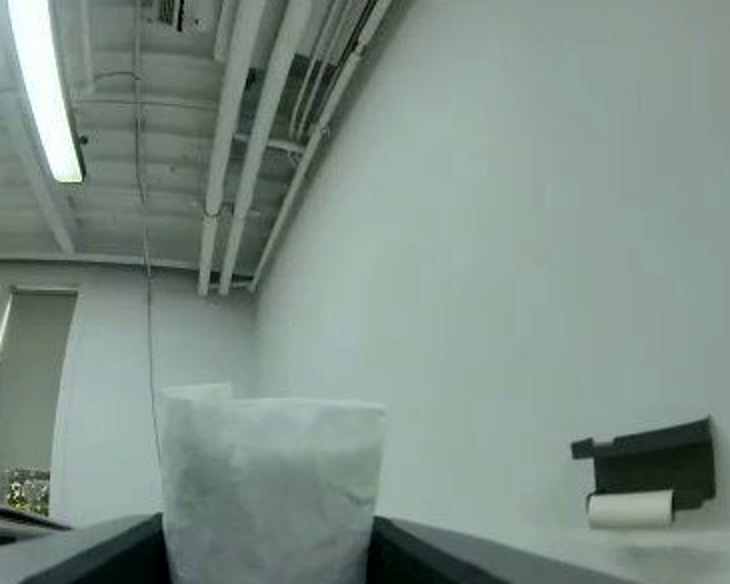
which of the new roll located at [271, 549] and the spot at pixel [417, 415] does the camera see from farther away
1. the spot at pixel [417, 415]
2. the new roll located at [271, 549]
1
How far away from the viewer does the spot at pixel [147, 373] sit?
1. 0.79 meters
2. 1.74 meters
3. 0.16 meters
4. 0.36 meters
2
What's the depth to the spot at pixel [153, 255]?
1. 0.25 meters
2. 1.01 meters
3. 2.03 meters
4. 0.50 meters
3
What is the true 3D distance from the spot at pixel [147, 373] to the new roll located at [271, 549]?
1. 0.57 meters
2. 1.45 meters
3. 2.31 meters
4. 0.91 meters
3
